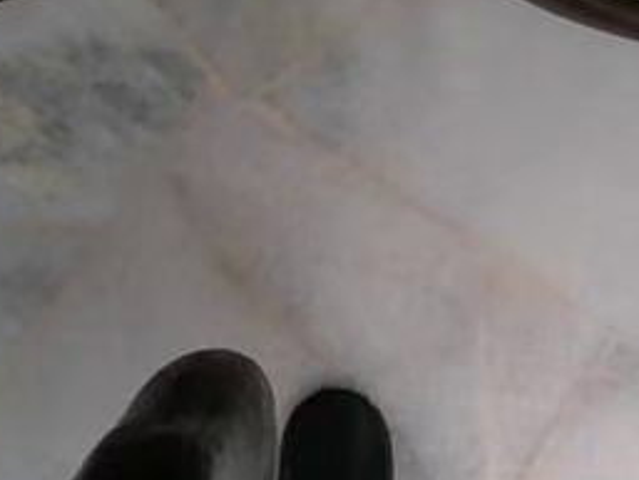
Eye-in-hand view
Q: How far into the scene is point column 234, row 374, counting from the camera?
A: 9.5 centimetres
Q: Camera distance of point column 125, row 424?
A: 8.3 centimetres
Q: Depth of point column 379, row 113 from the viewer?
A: 66.9 centimetres
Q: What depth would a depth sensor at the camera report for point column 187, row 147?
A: 67.5 centimetres
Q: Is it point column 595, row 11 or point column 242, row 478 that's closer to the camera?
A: point column 242, row 478
